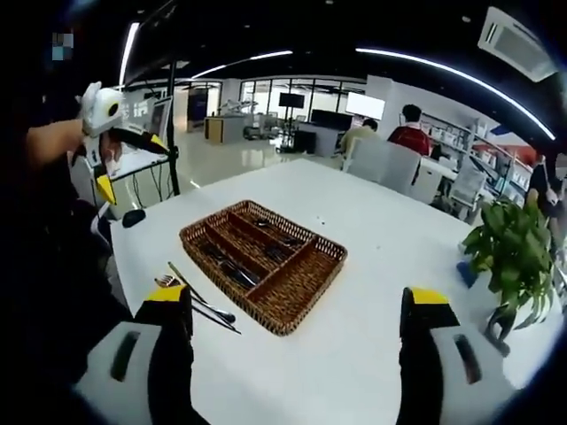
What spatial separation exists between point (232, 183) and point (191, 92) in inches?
263.42

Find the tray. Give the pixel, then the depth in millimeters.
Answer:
(309, 304), 299 millimeters

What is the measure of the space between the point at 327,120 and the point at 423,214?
4276 millimetres

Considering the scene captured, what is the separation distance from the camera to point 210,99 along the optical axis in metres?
5.551

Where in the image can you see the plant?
(509, 248)

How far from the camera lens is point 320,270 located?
427 mm

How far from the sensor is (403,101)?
365.3cm

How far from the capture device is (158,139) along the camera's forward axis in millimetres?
267

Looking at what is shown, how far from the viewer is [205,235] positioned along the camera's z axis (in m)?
0.470

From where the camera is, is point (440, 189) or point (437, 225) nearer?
point (437, 225)

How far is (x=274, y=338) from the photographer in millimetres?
270

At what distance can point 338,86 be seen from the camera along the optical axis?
15.657 feet

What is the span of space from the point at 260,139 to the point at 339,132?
2663mm

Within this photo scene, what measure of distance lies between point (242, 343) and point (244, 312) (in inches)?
2.69

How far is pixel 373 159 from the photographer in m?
1.135

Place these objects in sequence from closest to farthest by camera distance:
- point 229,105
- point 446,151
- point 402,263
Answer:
1. point 402,263
2. point 446,151
3. point 229,105

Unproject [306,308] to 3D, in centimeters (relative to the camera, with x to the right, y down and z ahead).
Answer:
(2.3, 18.1, 29.6)

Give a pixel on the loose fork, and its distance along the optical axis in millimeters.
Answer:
[168, 282], 318 millimeters

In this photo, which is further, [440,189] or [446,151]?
[446,151]

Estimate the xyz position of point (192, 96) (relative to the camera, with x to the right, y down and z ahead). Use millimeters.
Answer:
(-3626, -3939, 5140)
